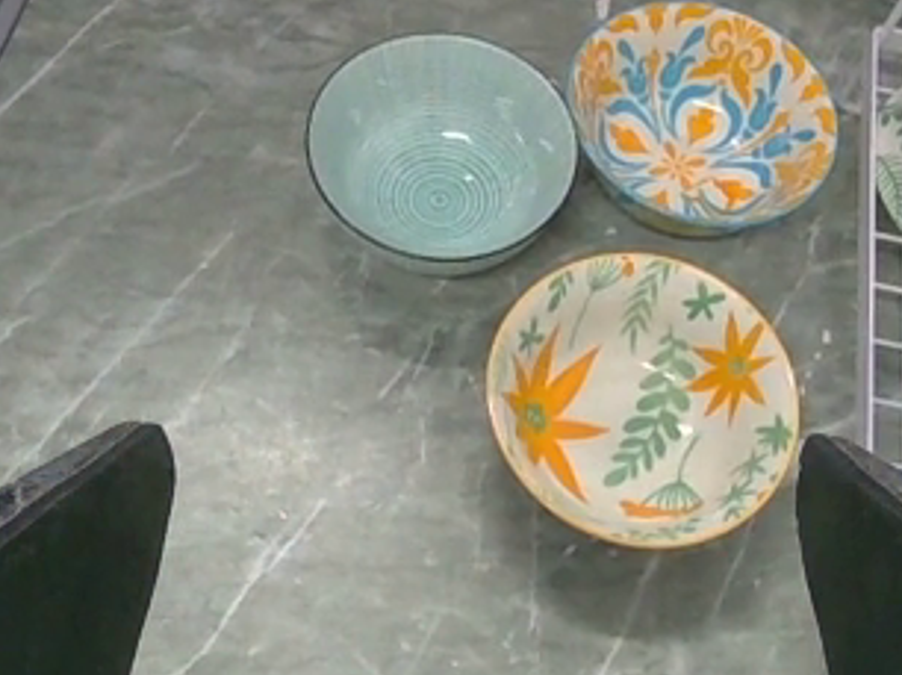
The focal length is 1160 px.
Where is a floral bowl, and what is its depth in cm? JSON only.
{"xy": [705, 119], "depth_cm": 55.3}
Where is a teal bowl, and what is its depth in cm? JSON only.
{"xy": [443, 142], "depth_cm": 50.5}
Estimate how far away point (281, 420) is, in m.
0.474
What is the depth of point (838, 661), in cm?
12.9
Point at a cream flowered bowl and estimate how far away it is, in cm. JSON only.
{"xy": [641, 384], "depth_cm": 48.6}
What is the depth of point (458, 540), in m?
0.459
